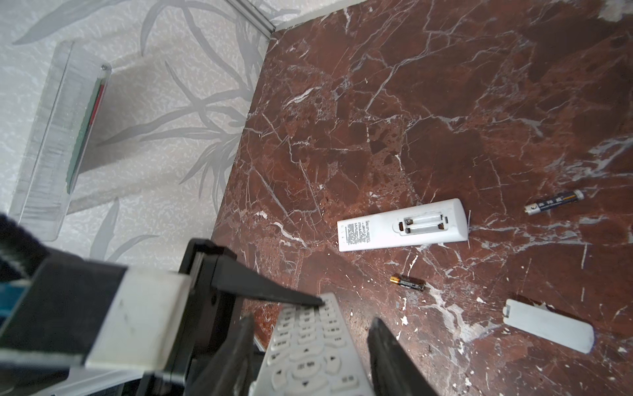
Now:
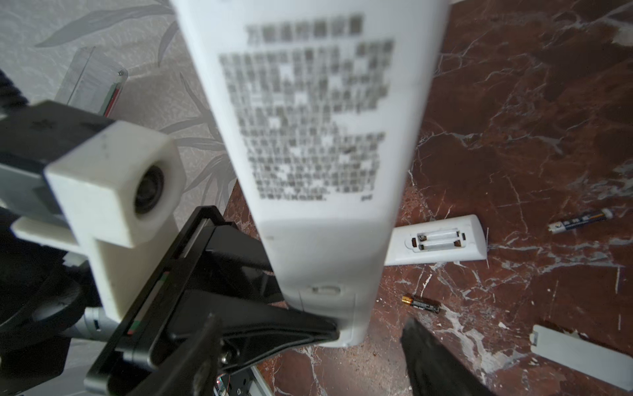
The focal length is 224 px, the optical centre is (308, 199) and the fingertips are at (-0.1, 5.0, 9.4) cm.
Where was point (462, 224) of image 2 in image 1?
[445, 208]
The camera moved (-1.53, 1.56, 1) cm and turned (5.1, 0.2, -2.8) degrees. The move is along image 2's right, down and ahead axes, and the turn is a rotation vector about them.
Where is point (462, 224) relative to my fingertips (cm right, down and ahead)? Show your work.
Match in image 1: (445, 208)
Lens distortion: small
With the camera's turn undone = (445, 208) rotated by (-5.1, -0.2, 2.8) degrees = (444, 235)
Parallax in x = 444 - 462 = -18 px
Pixels from centre = 444 - 308 = 136 px
Depth = (focal length × move right - pixels from centre × move ahead) / parallax = (224 × (-1.53) - 136 × 1) / (-18) = (-342.72 - 136) / (-18) = -478.72 / (-18) = 26.6 cm
Right of the camera ≈ 18.4 cm
Down from the camera ≈ 2.8 cm
From the fingertips = (right, down, depth) - fingertips = (18.4, 2.8, 26.6) - (-0.1, 5.0, 9.4) = (18.5, -2.2, 17.2) cm
If I closed now, would that point be between the fingertips? no
